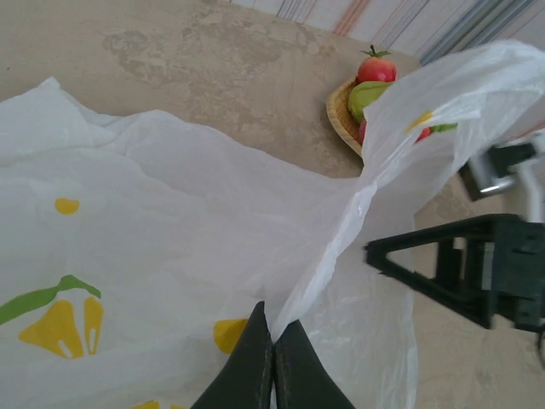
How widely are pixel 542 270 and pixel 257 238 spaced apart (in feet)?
0.665

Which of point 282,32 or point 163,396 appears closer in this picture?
point 163,396

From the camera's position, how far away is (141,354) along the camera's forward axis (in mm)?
229

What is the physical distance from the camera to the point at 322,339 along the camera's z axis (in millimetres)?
293

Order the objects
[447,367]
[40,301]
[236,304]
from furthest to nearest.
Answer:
[447,367] > [236,304] > [40,301]

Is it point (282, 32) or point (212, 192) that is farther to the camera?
point (282, 32)

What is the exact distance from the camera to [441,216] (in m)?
0.481

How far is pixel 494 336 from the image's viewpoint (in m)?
0.406

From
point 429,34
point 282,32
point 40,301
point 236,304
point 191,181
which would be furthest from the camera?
point 429,34

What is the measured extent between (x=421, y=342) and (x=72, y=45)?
0.470m

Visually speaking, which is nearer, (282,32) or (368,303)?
(368,303)

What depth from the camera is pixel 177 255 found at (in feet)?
0.886

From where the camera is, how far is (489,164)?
0.236 m

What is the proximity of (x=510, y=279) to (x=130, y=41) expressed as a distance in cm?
41.1

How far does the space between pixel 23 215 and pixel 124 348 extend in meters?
0.121

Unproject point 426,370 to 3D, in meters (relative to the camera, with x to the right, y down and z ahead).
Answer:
(0.159, 0.170, 0.332)

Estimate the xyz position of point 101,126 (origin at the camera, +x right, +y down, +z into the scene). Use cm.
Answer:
(-14.8, -6.7, 29.2)

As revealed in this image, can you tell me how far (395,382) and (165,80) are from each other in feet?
1.256

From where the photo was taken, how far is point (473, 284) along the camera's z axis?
0.194m

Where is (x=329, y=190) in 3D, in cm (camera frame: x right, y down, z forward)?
(6.9, -1.4, 37.7)

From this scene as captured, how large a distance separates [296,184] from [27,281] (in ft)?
0.811

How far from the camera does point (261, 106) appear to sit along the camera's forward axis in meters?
0.416

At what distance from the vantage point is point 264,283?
288 mm
